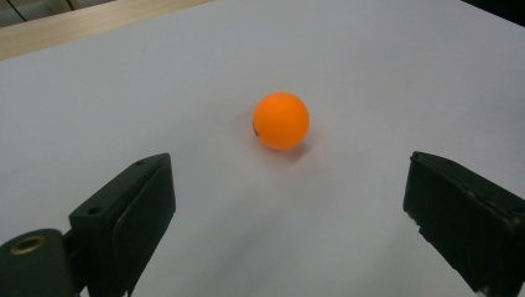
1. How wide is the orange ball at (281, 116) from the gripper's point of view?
3.8 cm
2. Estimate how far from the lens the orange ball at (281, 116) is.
17.5 cm
